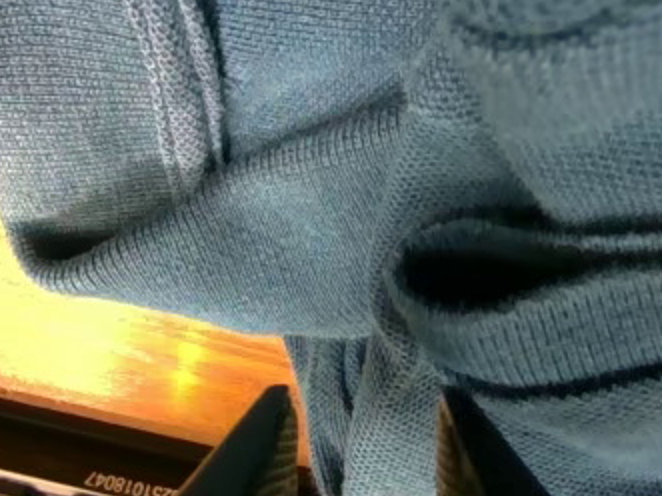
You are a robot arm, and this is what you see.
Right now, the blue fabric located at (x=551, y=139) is 2.1 in from the gripper tips.
